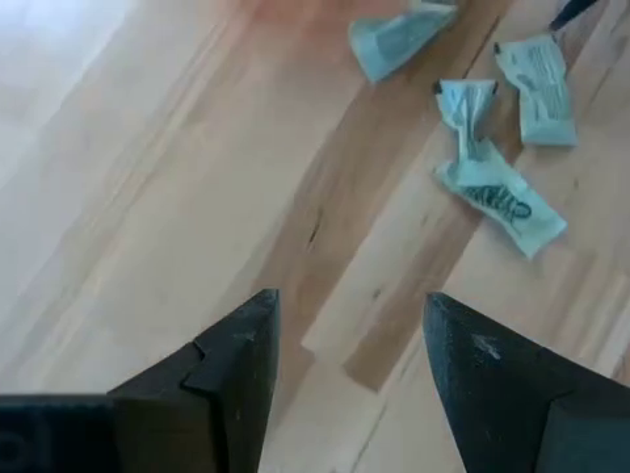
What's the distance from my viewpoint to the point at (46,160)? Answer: In camera coordinates, the point at (46,160) has a depth of 22 centimeters.
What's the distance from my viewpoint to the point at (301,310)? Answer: In camera coordinates, the point at (301,310) has a depth of 21 centimeters.
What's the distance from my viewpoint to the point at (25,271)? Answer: In camera coordinates, the point at (25,271) has a depth of 22 centimeters.
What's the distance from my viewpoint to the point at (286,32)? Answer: In camera coordinates, the point at (286,32) has a depth of 23 centimeters.
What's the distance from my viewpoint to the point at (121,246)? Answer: In camera coordinates, the point at (121,246) has a depth of 22 centimeters.
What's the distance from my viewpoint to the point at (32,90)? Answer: In camera coordinates, the point at (32,90) has a depth of 23 centimeters.
